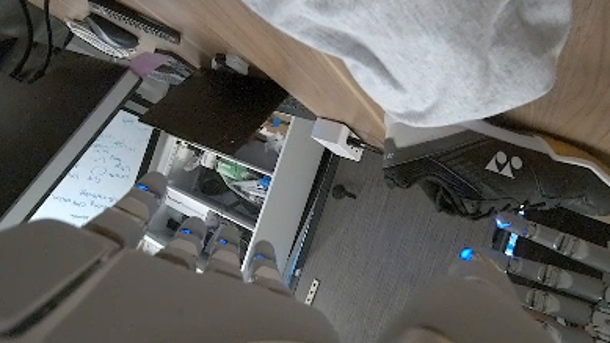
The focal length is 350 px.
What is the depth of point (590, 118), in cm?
34.0
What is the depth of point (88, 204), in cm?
190.2
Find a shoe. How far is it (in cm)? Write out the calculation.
Pixel: (488, 169)
Endpoints: (385, 171), (607, 168)
Apparent span = sqrt((607 - 385)^2 + (171 - 168)^2) = 222 px
Physical span ≈ 25.3 cm
Depth = focal length * physical span / apparent span = 350 * 25.3 / 222 = 39.9 cm
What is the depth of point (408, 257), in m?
1.894
